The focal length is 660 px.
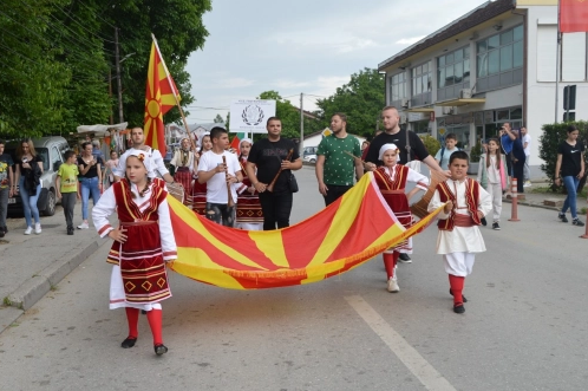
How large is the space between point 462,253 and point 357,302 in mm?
1142

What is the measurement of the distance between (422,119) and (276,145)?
39.1m

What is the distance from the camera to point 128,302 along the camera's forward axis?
5.31m

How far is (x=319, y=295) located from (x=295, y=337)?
1560 mm

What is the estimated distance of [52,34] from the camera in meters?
25.1

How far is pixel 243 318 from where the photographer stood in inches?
248

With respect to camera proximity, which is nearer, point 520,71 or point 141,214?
point 141,214

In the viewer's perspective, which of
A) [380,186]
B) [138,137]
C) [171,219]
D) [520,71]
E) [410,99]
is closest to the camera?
[171,219]

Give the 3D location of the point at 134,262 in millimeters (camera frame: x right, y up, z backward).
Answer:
(-1280, -540, -5229)

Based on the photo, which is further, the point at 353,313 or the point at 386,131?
the point at 386,131

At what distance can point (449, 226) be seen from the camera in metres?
6.60

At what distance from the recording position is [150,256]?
206 inches

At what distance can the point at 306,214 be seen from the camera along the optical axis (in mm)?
14891

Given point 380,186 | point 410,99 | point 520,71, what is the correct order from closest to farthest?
1. point 380,186
2. point 520,71
3. point 410,99

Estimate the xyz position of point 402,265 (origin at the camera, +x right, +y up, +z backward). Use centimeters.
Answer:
(143, -93, -896)

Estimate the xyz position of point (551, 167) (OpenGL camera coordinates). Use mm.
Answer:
(7924, 875, -21054)

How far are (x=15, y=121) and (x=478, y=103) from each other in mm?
27167

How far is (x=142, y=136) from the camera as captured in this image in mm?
9206

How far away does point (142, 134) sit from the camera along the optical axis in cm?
925

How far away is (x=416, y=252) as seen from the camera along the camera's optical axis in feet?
33.0

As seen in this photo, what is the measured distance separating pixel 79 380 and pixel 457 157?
4.14 m

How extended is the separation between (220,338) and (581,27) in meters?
19.8

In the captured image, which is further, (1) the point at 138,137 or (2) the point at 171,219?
(1) the point at 138,137
